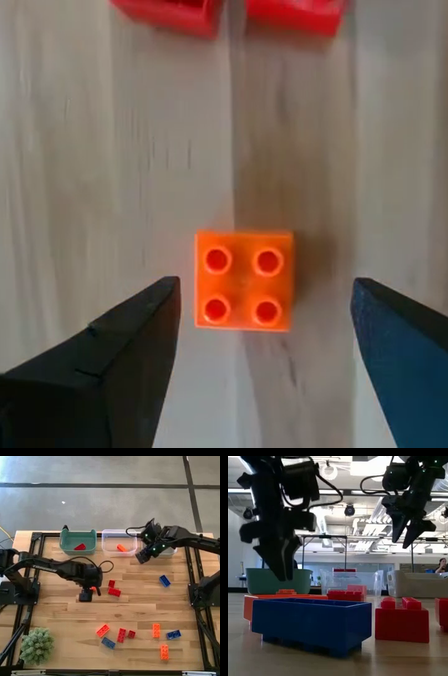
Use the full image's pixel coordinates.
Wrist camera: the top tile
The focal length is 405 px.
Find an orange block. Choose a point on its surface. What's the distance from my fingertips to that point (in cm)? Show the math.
Where the fingertips would meet: at (274, 298), depth ≈ 11.0 cm
Orange block: at (244, 279), depth ≈ 12.9 cm
Forward = object depth - fingertip depth = 12.9 - 11.0 = 1.9 cm
Right of the fingertips ≈ -0.8 cm
Down from the fingertips ≈ -0.3 cm
Total distance = sqrt(forward^2 + right^2 + down^2) = sqrt(1.9^2 + (-0.8)^2 + (-0.3)^2) = 2.1 cm
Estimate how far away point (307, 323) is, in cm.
14.8
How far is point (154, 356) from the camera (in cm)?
8.1
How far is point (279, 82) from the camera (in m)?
0.141
